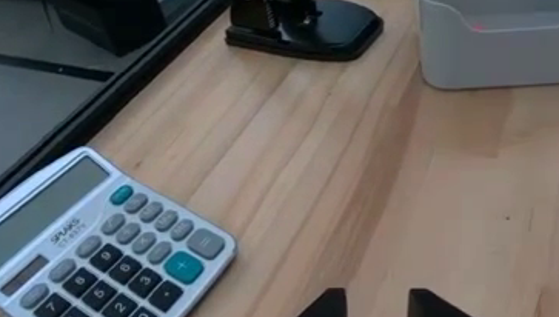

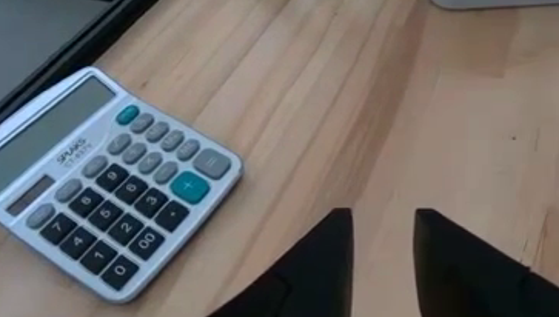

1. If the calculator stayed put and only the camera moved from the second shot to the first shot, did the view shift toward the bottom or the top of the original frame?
the top
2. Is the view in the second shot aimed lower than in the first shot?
yes
